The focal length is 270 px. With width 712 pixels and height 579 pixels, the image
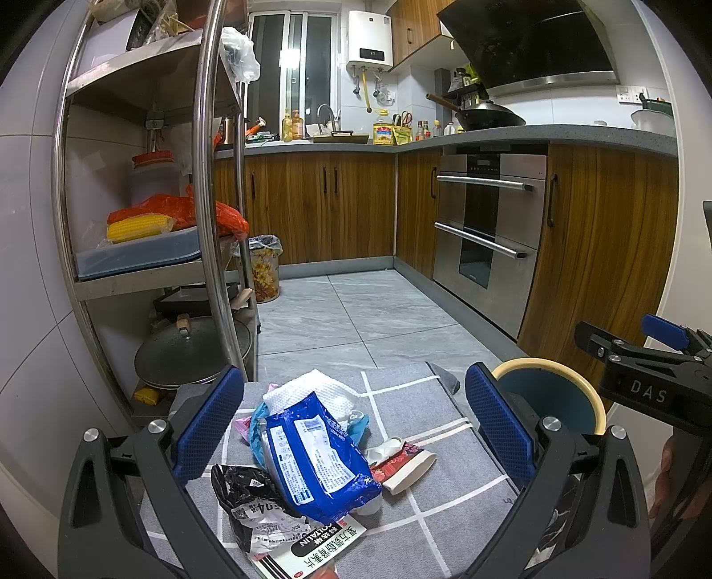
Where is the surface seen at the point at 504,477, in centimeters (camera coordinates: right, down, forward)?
(21.1, 25.6, 27.2)

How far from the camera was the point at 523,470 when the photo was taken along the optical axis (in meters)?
0.057

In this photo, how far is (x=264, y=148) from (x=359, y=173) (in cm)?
56.0

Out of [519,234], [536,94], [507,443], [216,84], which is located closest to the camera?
[507,443]

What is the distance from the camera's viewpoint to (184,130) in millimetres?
728

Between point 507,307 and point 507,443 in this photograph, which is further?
point 507,307

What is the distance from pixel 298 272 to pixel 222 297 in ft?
3.923

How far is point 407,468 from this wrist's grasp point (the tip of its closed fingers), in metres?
0.255

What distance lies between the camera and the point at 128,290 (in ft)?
1.227

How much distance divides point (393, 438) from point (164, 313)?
2.777 ft

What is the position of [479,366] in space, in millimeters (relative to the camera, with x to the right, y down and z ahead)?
(52, 30, 101)

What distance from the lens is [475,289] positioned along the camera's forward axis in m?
0.998

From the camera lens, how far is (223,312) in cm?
45.3

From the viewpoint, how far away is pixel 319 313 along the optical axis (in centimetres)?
124.1

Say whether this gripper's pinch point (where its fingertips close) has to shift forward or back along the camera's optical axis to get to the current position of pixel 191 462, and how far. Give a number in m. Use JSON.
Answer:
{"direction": "back", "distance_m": 0.069}

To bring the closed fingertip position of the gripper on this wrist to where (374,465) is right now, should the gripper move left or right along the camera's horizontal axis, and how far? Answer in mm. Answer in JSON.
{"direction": "right", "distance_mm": 28}

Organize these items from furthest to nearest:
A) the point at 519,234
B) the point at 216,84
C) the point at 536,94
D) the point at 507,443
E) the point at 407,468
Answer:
the point at 536,94 → the point at 519,234 → the point at 216,84 → the point at 407,468 → the point at 507,443

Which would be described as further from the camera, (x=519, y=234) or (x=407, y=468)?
(x=519, y=234)

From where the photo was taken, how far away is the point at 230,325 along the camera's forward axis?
470 millimetres

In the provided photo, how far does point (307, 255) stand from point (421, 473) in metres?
1.431

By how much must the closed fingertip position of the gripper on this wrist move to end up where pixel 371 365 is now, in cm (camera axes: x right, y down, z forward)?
(6.1, 21.0, 76.5)

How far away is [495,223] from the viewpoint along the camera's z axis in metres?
0.838

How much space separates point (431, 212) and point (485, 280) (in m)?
0.469

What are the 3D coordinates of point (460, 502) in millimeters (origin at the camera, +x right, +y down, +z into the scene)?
(137, 267, 252)

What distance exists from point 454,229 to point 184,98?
1065 mm

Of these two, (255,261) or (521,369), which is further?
(255,261)

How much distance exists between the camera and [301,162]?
1375 mm
